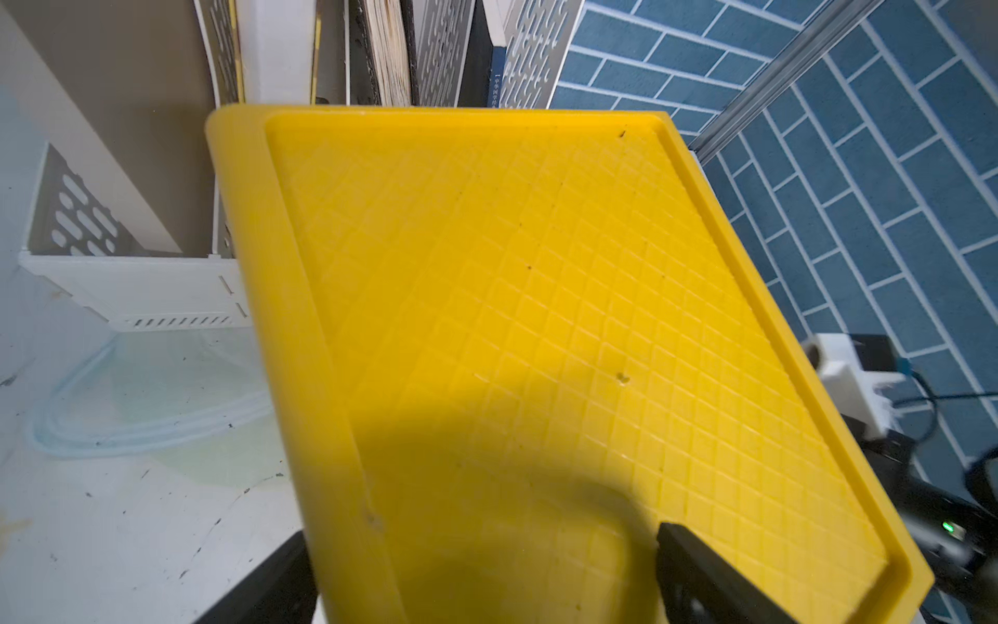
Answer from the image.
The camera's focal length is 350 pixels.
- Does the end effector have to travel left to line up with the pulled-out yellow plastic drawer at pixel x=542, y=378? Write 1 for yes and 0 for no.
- 0
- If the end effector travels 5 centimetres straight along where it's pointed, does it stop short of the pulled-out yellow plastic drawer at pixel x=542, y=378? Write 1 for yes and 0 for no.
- 0
